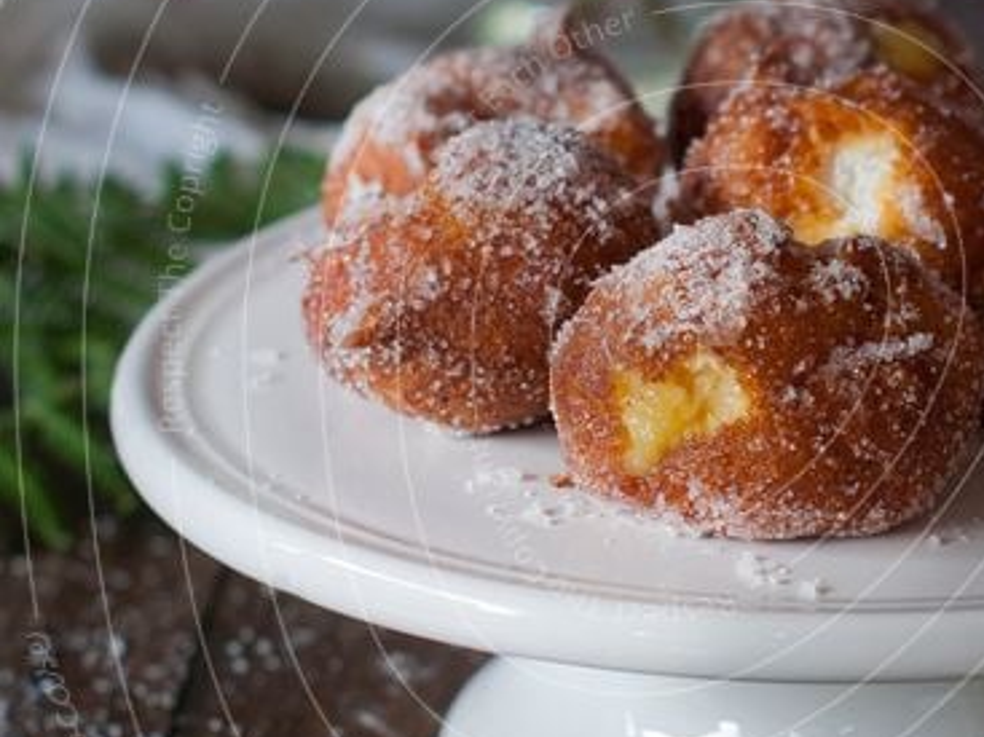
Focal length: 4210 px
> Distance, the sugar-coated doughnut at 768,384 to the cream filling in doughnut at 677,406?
roughly 15 mm
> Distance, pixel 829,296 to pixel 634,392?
roughly 34 mm
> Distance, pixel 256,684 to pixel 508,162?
roughly 139 mm
